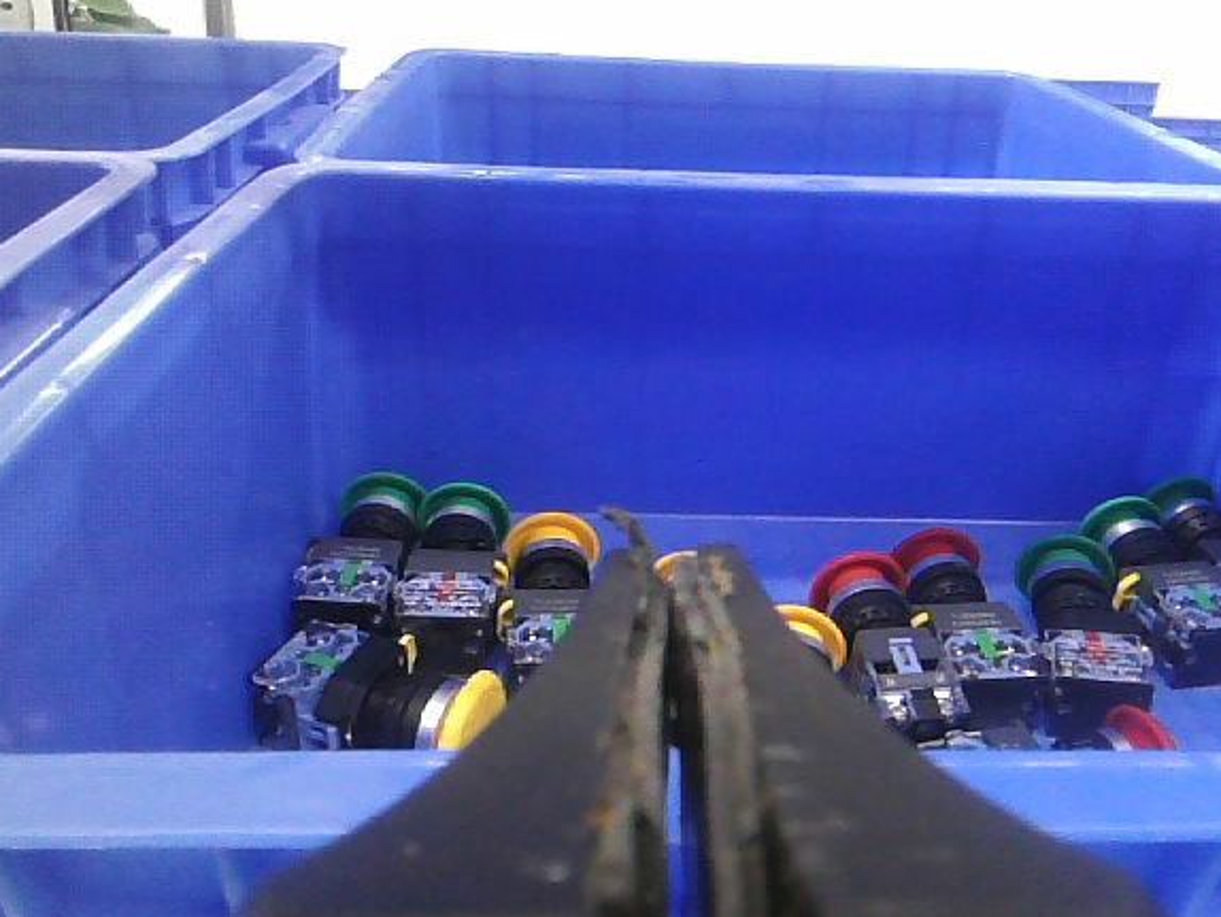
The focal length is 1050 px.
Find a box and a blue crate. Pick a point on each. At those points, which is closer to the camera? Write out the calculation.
Box: at (273, 94), depth ≈ 54.9 cm
Blue crate: at (443, 107), depth ≈ 70.1 cm
Comparison: 54.9 < 70.1
Answer: box
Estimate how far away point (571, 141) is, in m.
0.715
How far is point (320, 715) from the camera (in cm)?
33.2
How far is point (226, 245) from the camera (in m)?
0.326
